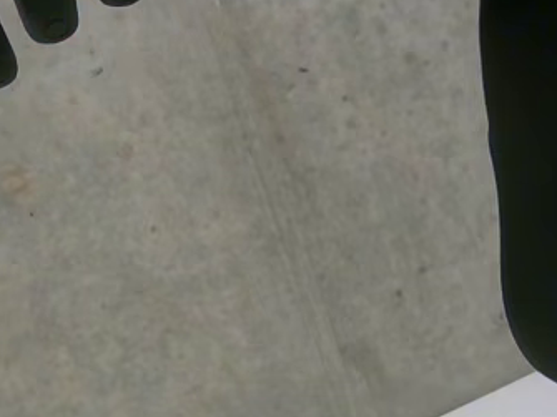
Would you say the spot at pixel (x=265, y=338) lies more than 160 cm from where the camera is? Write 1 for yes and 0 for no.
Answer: 0
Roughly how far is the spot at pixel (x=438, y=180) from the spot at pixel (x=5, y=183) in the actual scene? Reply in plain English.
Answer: The straight-line distance between the spot at pixel (x=438, y=180) and the spot at pixel (x=5, y=183) is 47.3 cm.
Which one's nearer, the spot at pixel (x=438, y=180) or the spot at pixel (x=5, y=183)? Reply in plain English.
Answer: In the comparison between the spot at pixel (x=438, y=180) and the spot at pixel (x=5, y=183), the closer to the camera is the spot at pixel (x=5, y=183).
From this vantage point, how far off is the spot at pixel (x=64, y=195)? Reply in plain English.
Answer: The estimated depth of the spot at pixel (x=64, y=195) from the camera is 65.6 cm.
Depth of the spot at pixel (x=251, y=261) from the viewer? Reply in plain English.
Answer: By my estimate, the spot at pixel (x=251, y=261) is 70.6 cm from the camera.
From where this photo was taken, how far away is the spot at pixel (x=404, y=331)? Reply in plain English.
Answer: The spot at pixel (x=404, y=331) is at a depth of 75.1 cm.
